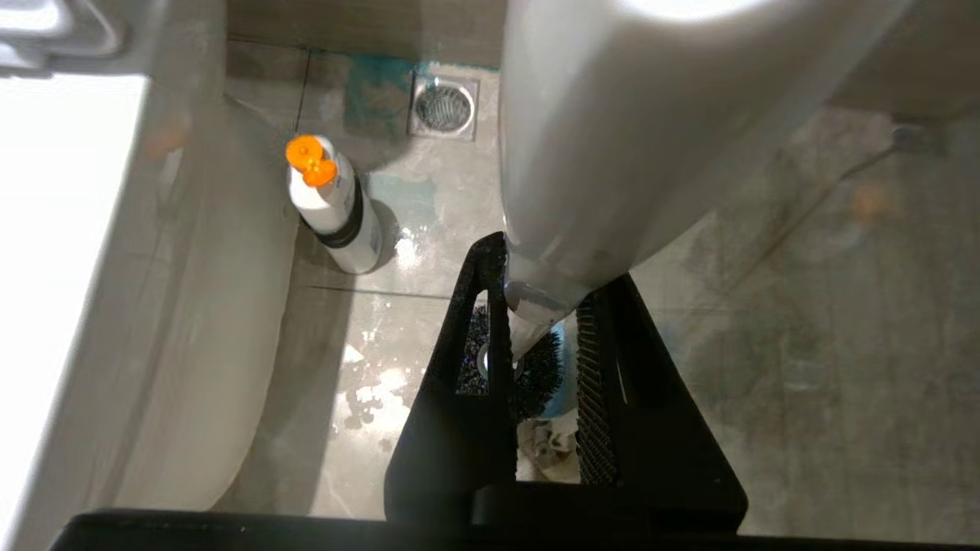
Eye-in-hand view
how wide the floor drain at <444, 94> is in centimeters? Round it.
9 cm

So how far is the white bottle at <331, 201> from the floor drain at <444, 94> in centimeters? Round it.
36 cm

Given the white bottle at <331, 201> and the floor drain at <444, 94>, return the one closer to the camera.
the white bottle

